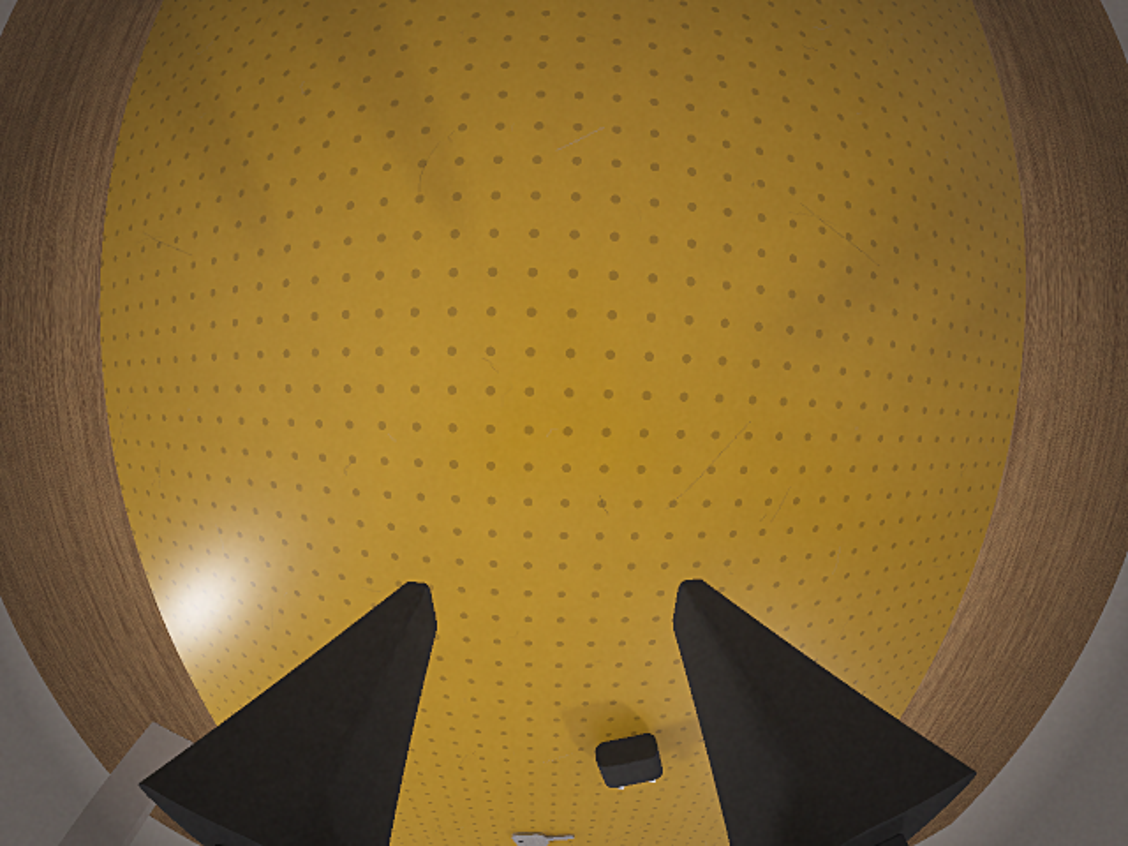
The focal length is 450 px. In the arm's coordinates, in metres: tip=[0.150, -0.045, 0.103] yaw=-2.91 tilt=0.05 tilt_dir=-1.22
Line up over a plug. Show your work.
Plug: pixel (630, 760)
Spot straight below the gripper: (554, 522)
Offset right in the image ≈ 0.037 m
Offset up in the image ≈ -0.137 m
Image right, in the arm's axes = (cos(yaw), sin(yaw)) = (cos(-2.91), sin(-2.91)) = (-0.973, -0.230)
Image up, in the arm's axes = (-sin(yaw), cos(yaw)) = (0.230, -0.973)
Move = offset right × image right + offset up × image up = 0.037 × (-0.973, -0.230) + (-0.137) × (0.230, -0.973) = (-0.068, 0.125) m
Target = tip + move = (0.150, -0.045) + (-0.068, 0.125) = (0.082, 0.080) m
Distance to move = √((-0.068)² + 0.125²) = 0.142 m
Lined up to begin with (within 0.02 m)? 0.142 ≥ 0.02, so no
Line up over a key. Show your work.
Key: pixel (536, 838)
Spot straight below the gripper: (554, 522)
Offset right in the image ≈ -0.017 m
Offset up in the image ≈ -0.274 m
Image right, in the arm's axes = (cos(yaw), sin(yaw)) = (cos(-2.91), sin(-2.91)) = (-0.973, -0.230)
Image up, in the arm's axes = (-sin(yaw), cos(yaw)) = (0.230, -0.973)
Move = offset right × image right + offset up × image up = -0.017 × (-0.973, -0.230) + (-0.274) × (0.230, -0.973) = (-0.046, 0.271) m
Target = tip + move = (0.150, -0.045) + (-0.046, 0.271) = (0.104, 0.226) m
Distance to move = √((-0.046)² + 0.271²) = 0.275 m
Lined up to begin with (within 0.02 m)? 0.275 ≥ 0.02, so no
